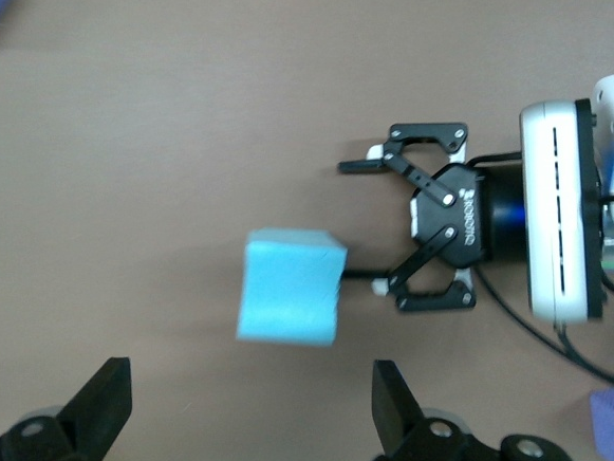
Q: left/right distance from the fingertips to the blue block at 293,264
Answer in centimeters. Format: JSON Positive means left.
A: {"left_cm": -1.9}
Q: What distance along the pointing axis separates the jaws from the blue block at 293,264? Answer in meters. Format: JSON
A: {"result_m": 0.094}
